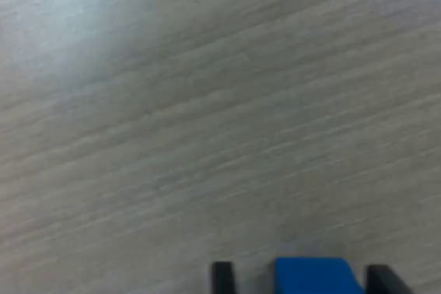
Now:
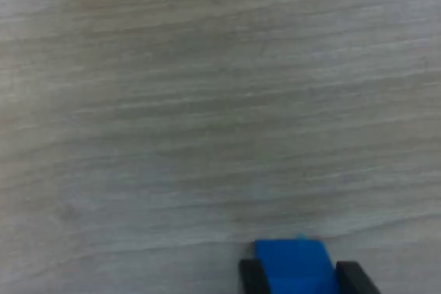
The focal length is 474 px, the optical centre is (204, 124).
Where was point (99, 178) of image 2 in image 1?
out of view
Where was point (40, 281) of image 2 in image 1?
out of view
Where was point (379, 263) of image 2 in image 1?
out of view
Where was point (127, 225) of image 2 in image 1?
out of view
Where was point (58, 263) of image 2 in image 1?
out of view
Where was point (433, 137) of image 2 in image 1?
out of view
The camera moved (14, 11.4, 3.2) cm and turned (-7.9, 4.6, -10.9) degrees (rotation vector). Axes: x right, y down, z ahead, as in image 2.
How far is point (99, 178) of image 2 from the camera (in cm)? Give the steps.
In image 1: out of view, so can't triangulate
Estimated depth: about 17.4 cm
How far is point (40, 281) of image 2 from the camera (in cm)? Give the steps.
In image 1: out of view, so can't triangulate
Estimated depth: about 18.4 cm
